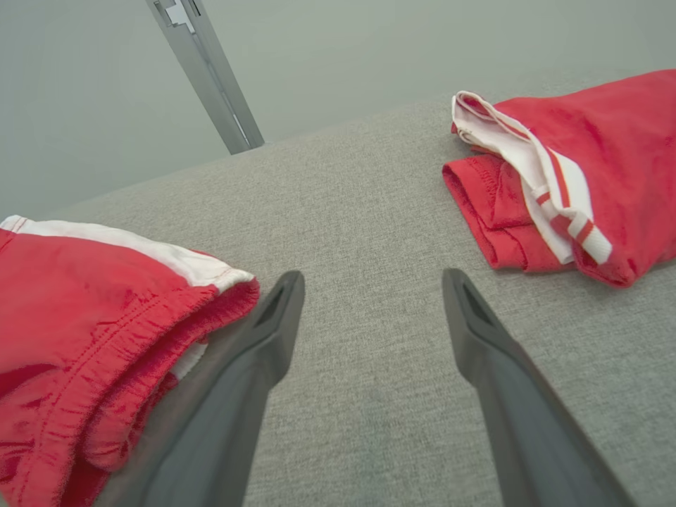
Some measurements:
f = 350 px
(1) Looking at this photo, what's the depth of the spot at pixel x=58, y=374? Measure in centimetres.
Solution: 13.7
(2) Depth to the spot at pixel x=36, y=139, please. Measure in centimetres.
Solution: 62.0
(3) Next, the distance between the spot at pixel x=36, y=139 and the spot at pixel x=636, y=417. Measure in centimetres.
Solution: 85.1
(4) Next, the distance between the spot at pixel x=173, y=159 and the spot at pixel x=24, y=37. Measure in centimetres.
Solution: 26.4
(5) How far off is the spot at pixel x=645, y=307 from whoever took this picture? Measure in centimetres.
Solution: 13.9
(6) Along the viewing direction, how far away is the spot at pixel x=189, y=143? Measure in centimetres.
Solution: 64.5
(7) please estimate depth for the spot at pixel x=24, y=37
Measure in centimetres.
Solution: 51.9
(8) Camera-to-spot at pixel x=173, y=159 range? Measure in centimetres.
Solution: 66.3
